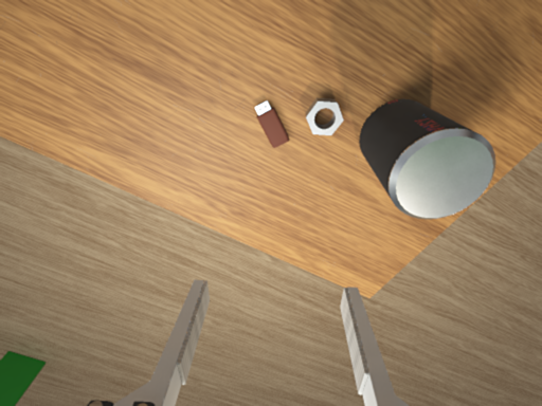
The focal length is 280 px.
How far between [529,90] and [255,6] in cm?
27.2

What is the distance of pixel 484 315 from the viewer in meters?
1.676

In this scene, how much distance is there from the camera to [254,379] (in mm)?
2162

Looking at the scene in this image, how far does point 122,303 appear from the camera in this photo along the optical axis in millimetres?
1775

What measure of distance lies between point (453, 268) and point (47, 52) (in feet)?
5.827

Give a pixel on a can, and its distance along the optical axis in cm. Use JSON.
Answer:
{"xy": [426, 159], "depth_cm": 19.7}

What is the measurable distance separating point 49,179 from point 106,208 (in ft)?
0.912

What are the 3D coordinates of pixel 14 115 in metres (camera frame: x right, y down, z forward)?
(-0.281, -0.096, 0.308)

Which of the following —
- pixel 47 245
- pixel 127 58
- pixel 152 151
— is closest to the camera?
pixel 127 58

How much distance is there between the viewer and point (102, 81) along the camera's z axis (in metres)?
0.285

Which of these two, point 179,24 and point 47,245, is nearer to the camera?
point 179,24

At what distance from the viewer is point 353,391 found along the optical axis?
2.191 metres

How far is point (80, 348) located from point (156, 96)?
8.110 ft

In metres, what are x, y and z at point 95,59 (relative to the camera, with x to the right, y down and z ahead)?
(-0.171, -0.140, 0.275)

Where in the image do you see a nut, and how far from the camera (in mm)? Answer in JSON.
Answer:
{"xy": [328, 126], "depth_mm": 287}

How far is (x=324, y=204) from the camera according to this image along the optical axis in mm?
348

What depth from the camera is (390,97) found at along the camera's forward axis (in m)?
0.281

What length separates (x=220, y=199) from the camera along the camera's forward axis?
0.351 metres

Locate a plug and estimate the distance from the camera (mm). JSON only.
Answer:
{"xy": [271, 125], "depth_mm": 292}

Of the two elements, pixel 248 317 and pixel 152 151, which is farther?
pixel 248 317
